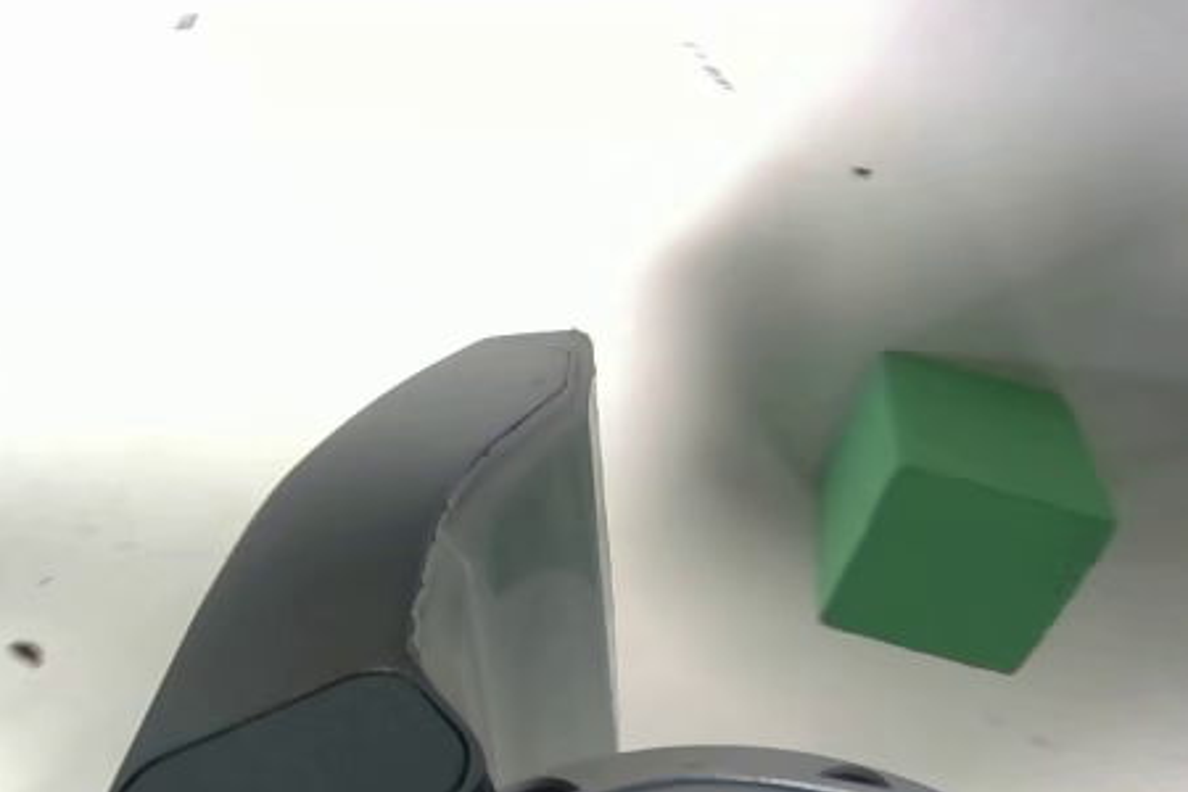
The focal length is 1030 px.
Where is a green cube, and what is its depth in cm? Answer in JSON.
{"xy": [967, 508], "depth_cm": 17.8}
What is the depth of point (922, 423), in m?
0.186
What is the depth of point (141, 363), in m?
0.234
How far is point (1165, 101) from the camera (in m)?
0.171
